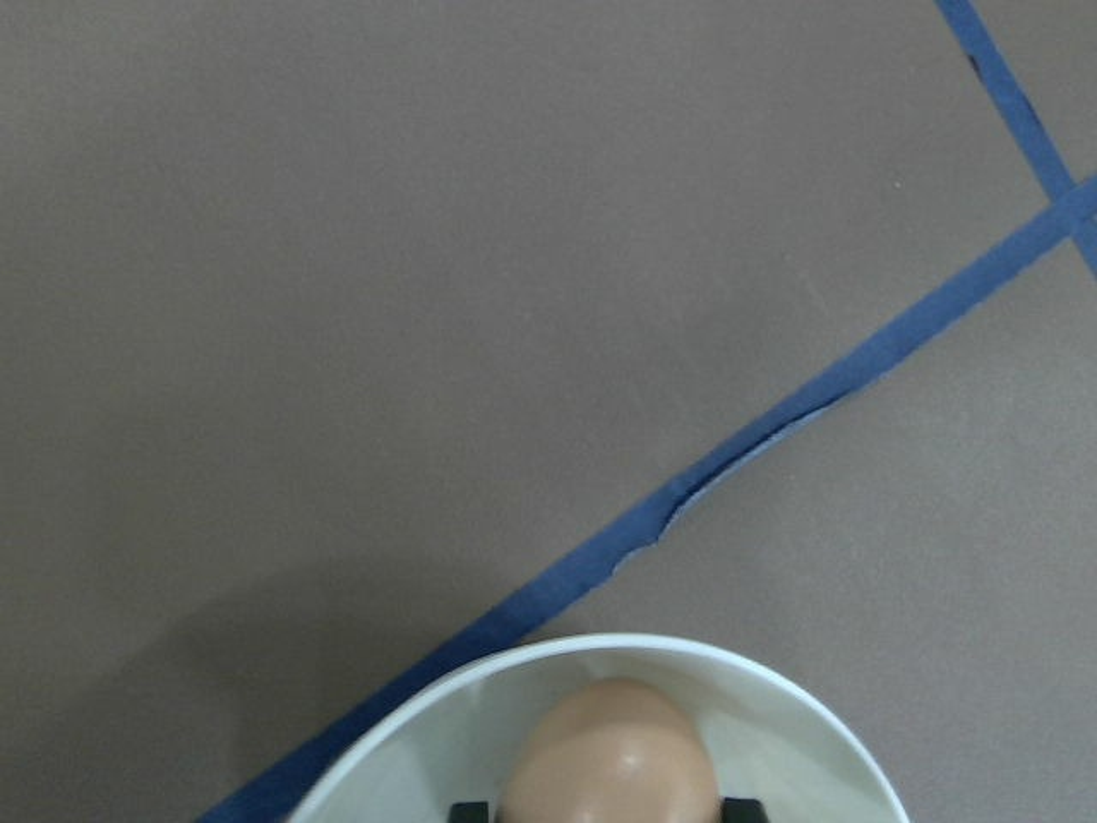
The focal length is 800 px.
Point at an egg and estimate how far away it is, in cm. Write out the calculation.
Position in the image: (616, 755)
Endpoints: (523, 750), (708, 750)
Size in pixels = 708 - 523 = 185 px
Real size ≈ 3.8 cm
Distance = focal length · real size / size in pixels = 800 · 3.8 / 185 = 16.4 cm
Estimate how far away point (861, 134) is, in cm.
20.1
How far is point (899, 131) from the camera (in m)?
0.204
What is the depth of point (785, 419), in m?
0.192
